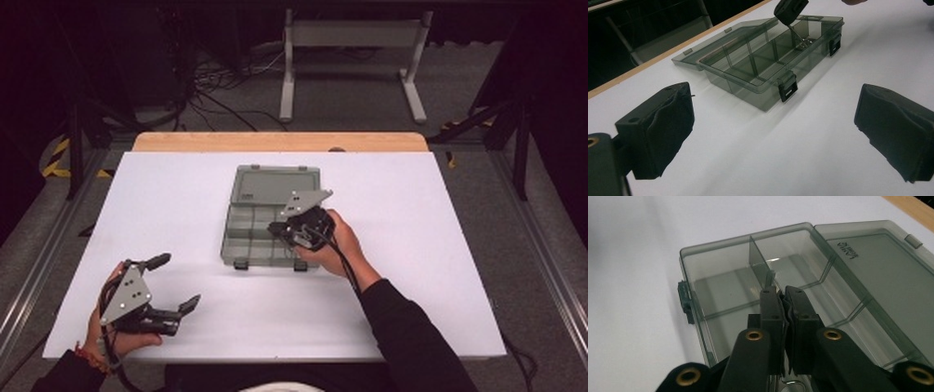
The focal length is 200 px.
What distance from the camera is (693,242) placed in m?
0.235

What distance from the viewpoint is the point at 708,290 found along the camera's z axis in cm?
19.9

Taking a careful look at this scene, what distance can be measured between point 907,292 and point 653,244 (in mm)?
284

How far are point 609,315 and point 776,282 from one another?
156 millimetres

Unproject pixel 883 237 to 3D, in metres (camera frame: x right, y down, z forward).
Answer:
(0.157, -0.073, 0.254)

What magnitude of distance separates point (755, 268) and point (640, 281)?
0.115m

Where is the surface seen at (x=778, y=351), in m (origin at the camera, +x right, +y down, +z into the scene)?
(0.007, 0.022, 0.078)

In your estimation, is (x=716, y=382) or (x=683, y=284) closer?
(x=716, y=382)

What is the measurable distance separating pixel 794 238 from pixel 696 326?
0.427 feet

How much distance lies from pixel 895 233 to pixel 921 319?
0.411ft

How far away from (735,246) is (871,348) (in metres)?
0.149

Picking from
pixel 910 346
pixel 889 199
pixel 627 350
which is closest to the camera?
pixel 910 346

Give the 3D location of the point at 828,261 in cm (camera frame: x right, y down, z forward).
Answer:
(6.5, -3.1, 19.3)

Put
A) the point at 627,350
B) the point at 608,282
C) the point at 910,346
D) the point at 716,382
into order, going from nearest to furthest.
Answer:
the point at 716,382, the point at 910,346, the point at 627,350, the point at 608,282

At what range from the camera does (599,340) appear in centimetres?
16.4

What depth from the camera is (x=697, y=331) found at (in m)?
0.172

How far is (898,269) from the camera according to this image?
8.94 inches

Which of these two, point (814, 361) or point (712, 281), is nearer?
point (814, 361)

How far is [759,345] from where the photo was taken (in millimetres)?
65

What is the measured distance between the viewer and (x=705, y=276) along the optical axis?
20.6 centimetres

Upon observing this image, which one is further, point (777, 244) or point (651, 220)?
point (651, 220)

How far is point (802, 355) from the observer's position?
3.11 inches

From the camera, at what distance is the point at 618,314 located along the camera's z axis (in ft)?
0.584
